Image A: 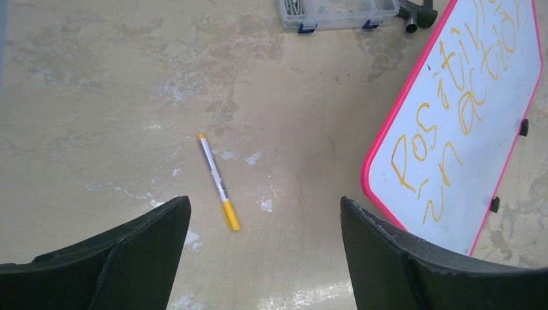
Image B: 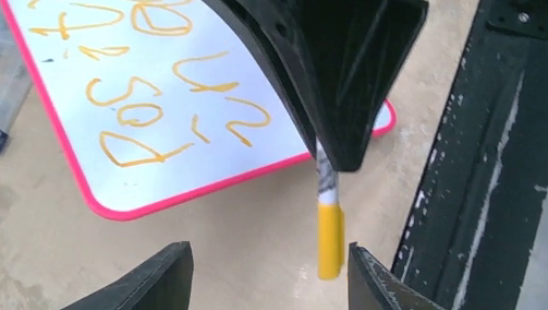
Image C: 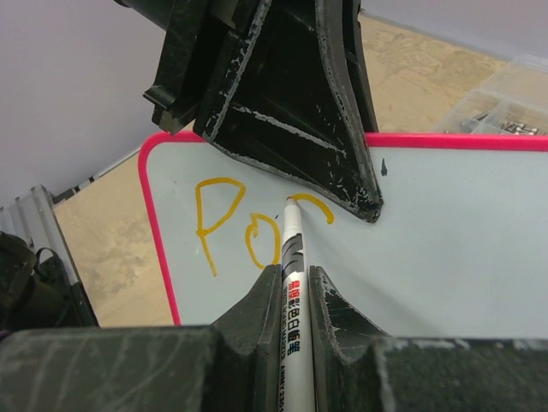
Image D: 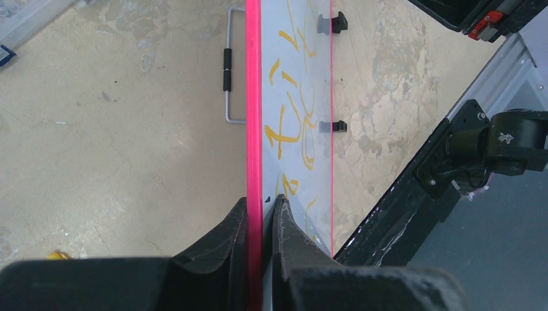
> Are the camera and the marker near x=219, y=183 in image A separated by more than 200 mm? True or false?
True
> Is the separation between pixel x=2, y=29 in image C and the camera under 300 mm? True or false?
False
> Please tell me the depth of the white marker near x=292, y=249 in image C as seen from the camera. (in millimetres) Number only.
140
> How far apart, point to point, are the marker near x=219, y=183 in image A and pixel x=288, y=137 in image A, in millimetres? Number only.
122
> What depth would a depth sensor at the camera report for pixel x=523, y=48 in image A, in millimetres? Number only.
416
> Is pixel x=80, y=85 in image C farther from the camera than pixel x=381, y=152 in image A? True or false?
True
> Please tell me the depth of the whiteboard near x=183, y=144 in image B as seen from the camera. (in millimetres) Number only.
358
